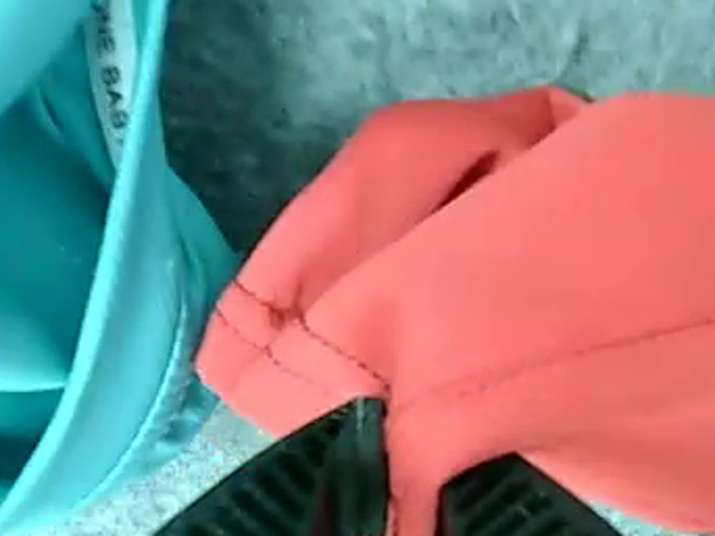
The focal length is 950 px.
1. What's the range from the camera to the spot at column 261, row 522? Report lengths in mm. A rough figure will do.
Maybe 106 mm.
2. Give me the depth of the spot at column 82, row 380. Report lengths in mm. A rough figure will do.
145 mm or so.
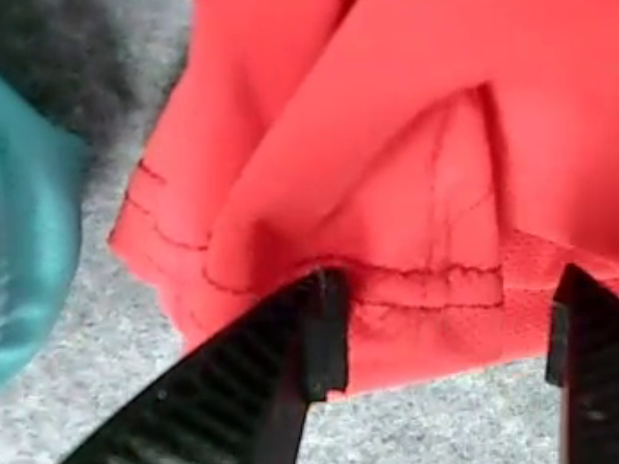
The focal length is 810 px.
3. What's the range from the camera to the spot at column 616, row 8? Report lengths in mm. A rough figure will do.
Maybe 124 mm.
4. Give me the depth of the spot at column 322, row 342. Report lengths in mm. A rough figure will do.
123 mm or so.
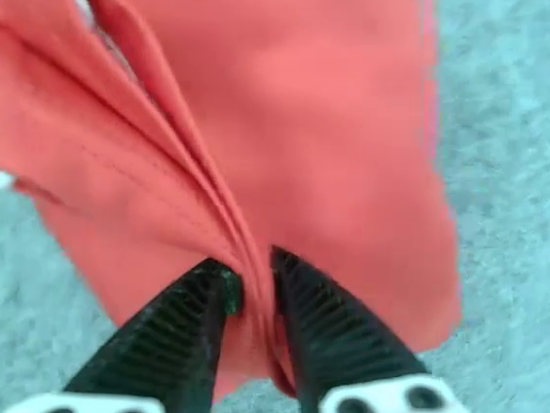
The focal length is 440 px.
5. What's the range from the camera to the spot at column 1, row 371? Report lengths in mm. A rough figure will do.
Maybe 167 mm.
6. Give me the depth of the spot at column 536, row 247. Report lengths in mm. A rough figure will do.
195 mm or so.
